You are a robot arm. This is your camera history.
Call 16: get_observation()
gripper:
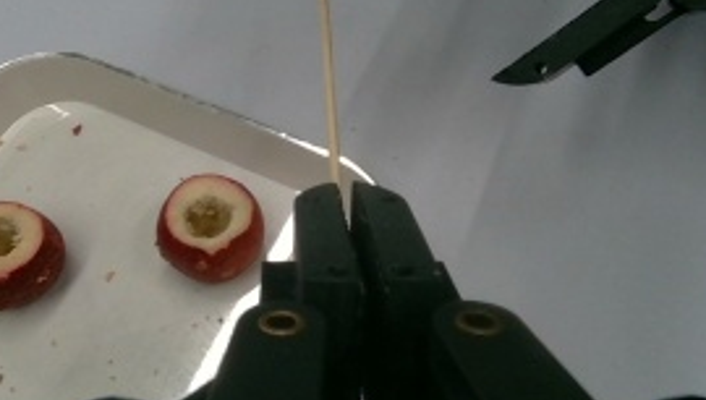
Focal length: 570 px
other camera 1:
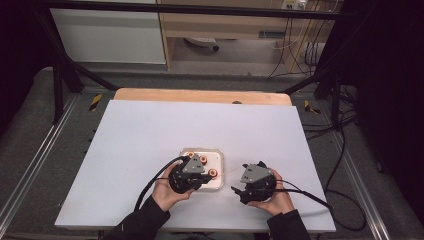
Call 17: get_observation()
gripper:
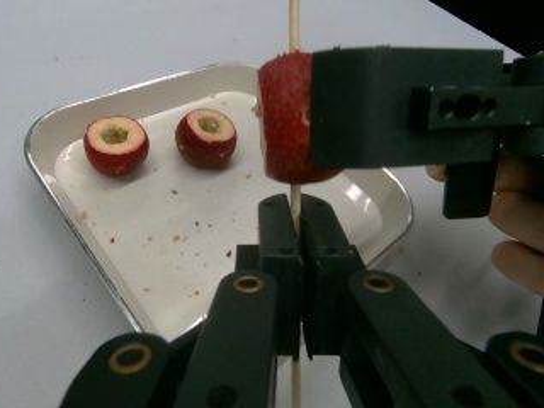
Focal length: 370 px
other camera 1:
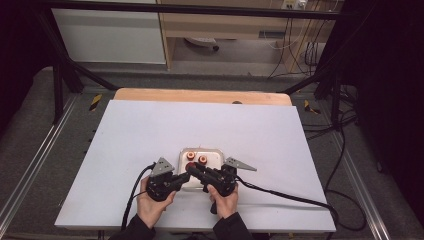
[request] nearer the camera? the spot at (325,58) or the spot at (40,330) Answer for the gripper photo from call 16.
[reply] It's the spot at (40,330).
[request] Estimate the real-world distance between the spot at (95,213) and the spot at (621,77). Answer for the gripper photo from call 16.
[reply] Roughly 19.5 centimetres in a straight line.
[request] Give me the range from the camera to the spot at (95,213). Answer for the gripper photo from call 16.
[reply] That's 17.4 centimetres.
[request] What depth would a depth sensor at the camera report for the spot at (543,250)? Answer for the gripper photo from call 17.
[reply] It's 12.7 centimetres away.
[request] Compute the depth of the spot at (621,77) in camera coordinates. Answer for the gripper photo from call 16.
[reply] Roughly 22.4 centimetres.
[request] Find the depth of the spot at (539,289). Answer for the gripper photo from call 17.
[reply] 12.8 centimetres or so.
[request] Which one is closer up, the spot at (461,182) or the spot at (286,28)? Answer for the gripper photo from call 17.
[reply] The spot at (461,182) is in front.
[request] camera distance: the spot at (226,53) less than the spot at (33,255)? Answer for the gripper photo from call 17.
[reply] no
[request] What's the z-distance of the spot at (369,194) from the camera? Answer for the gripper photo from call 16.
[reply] Maybe 9.8 centimetres.
